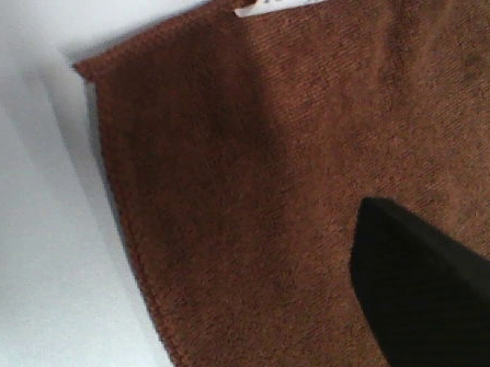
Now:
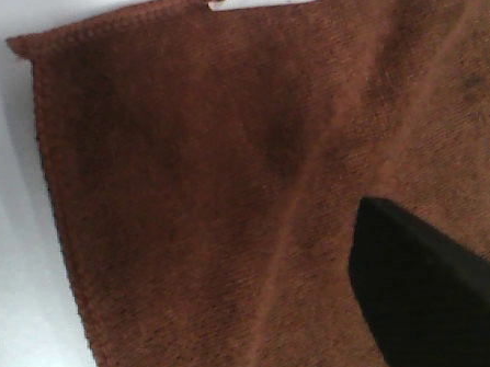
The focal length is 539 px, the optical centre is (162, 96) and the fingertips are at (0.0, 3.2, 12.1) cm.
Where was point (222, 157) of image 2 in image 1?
[257, 150]
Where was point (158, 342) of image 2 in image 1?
[218, 327]
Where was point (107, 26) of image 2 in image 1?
[150, 42]
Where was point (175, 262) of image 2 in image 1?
[226, 252]
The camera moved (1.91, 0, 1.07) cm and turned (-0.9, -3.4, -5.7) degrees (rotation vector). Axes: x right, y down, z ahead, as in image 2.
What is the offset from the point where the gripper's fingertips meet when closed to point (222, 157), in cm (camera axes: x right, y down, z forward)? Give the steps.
Match in image 1: (257, 150)
Lens distortion: small
Corrected for the turn = (257, 150) rotated by (0.9, 3.4, 5.7) degrees = (285, 153)
Shift in x = 285 - 222 = 63 px
Pixels from centre = 285 - 162 = 123 px
Depth = (focal length × move right - pixels from centre × move ahead) / shift = (539 × 1.91 - 123 × 1.07) / 63 = (1029.49 - 131.61) / 63 = 897.88 / 63 = 14.3 cm
Right of the camera = (x - centre x) × depth / focal length = (222 - 162) × 14.3 / 539 = 1.6 cm
Down from the camera = (y - centre y) × depth / focal length = (157 - 96) × 14.3 / 539 = 1.6 cm
From the fingertips = (right, down, depth) - fingertips = (1.6, 1.6, 14.3) - (0.0, 3.2, 12.1) = (1.6, -1.6, 2.2) cm
Would closing now pinch that exact spot? no
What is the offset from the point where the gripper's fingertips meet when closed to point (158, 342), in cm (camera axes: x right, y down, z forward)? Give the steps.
Match in image 1: (218, 327)
Lens distortion: small
Corrected for the turn = (218, 327) rotated by (0.9, 3.4, 5.7) degrees = (227, 325)
Shift in x = 227 - 158 = 69 px
Pixels from centre = 227 - 162 = 65 px
Depth = (focal length × move right - pixels from centre × move ahead) / shift = (539 × 1.91 - 65 × 1.07) / 69 = (1029.49 - 69.55) / 69 = 959.94 / 69 = 13.9 cm
Right of the camera = (x - centre x) × depth / focal length = (158 - 162) × 13.9 / 539 = -0.1 cm
Down from the camera = (y - centre y) × depth / focal length = (342 - 96) × 13.9 / 539 = 6.3 cm
From the fingertips = (right, down, depth) - fingertips = (-0.1, 6.3, 13.9) - (0.0, 3.2, 12.1) = (-0.1, 3.1, 1.8) cm
Would closing now pinch that exact spot? no
